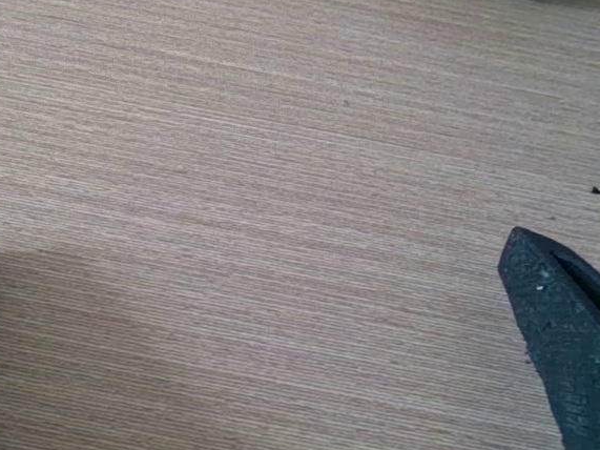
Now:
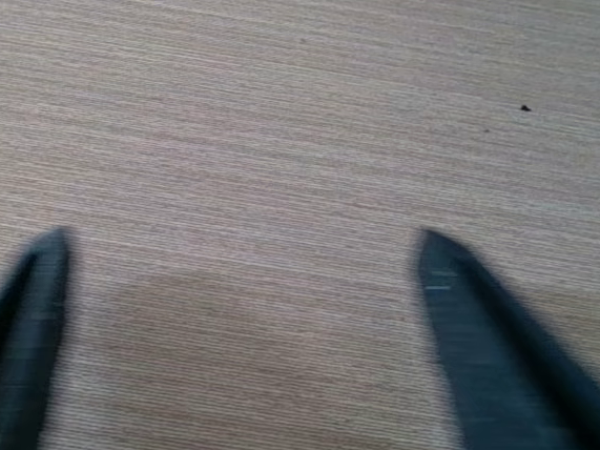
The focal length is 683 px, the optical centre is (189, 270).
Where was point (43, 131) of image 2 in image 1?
[50, 210]
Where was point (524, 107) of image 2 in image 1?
[595, 190]
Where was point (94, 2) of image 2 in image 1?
[112, 51]
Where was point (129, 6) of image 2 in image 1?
[152, 57]
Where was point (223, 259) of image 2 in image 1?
[251, 376]
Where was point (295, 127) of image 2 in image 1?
[336, 210]
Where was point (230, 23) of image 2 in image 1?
[264, 80]
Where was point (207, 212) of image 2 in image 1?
[234, 316]
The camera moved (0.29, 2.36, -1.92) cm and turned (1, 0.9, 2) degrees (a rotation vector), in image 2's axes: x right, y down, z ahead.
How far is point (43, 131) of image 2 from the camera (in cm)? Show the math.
Match in image 1: (50, 210)
Lens distortion: small
With the camera's turn undone = (50, 210) rotated by (-1, -0.9, -2) degrees = (37, 227)
Parallax in y = 227 - 131 = 96 px
Pixels from centre = 227 - 270 = -43 px
Depth = (focal length * move down - pixels from centre * move ahead) / parallax = (683 * 2.36 - (-43) * (-1.92)) / 96 = (1611.88 - 82.56) / 96 = 1529.32 / 96 = 15.9 cm
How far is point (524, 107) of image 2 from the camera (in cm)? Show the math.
Match in image 1: (595, 190)
Lens distortion: small
With the camera's turn undone = (595, 190) rotated by (-1, -0.9, -2) degrees = (577, 189)
Parallax in y = 189 - 107 = 82 px
Pixels from centre = 189 - 270 = -81 px
Depth = (focal length * move down - pixels from centre * move ahead) / parallax = (683 * 2.36 - (-81) * (-1.92)) / 82 = (1611.88 - 155.52) / 82 = 1456.36 / 82 = 17.8 cm
